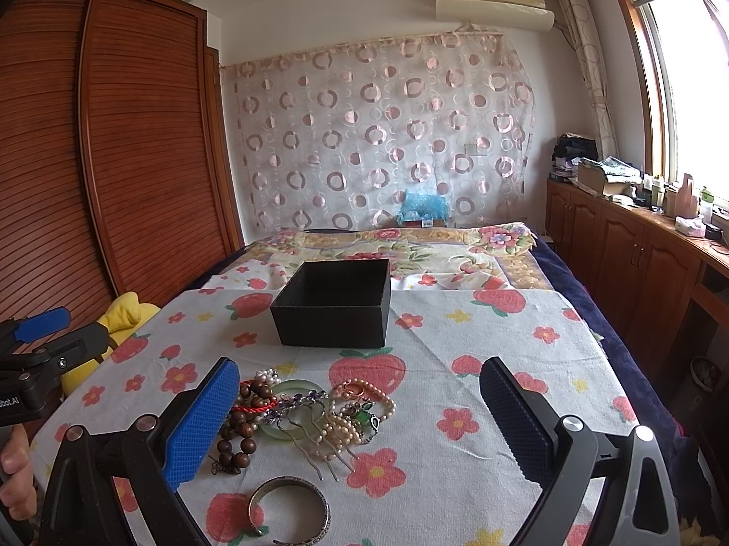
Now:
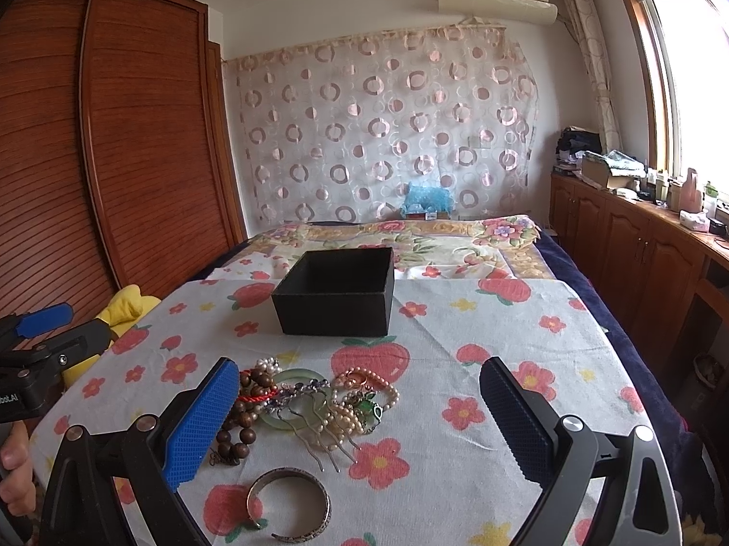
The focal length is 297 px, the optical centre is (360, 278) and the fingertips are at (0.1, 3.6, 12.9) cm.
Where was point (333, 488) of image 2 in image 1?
[332, 495]
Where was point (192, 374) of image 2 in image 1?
[191, 384]
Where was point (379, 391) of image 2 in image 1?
[376, 402]
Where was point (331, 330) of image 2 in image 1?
[328, 342]
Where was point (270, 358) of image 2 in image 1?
[269, 369]
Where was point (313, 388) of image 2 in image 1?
[311, 399]
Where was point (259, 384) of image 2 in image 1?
[259, 395]
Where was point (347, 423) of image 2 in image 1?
[345, 433]
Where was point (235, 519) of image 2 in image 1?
[237, 526]
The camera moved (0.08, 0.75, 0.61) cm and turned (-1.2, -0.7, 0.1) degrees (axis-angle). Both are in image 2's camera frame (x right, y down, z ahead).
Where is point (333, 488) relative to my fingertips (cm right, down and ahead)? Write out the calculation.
Match in image 1: (332, 495)
Lens distortion: too large to triangulate
Depth by eye ≈ 17.3 cm
Right of the camera ≈ -1.9 cm
Down from the camera ≈ 15.0 cm
Offset = (right, down, depth) - fingertips = (-1.9, 15.0, 17.3) - (0.1, 3.6, 12.9) = (-2.0, 11.4, 4.4) cm
Between the fingers? no
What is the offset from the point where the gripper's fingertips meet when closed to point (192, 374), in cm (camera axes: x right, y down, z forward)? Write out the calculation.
Match in image 1: (191, 384)
Lens distortion: too large to triangulate
Depth by eye ≈ 29.0 cm
Right of the camera ≈ -19.4 cm
Down from the camera ≈ 11.1 cm
Offset = (right, down, depth) - fingertips = (-19.4, 11.1, 29.0) - (0.1, 3.6, 12.9) = (-19.5, 7.5, 16.1) cm
Between the fingers? no
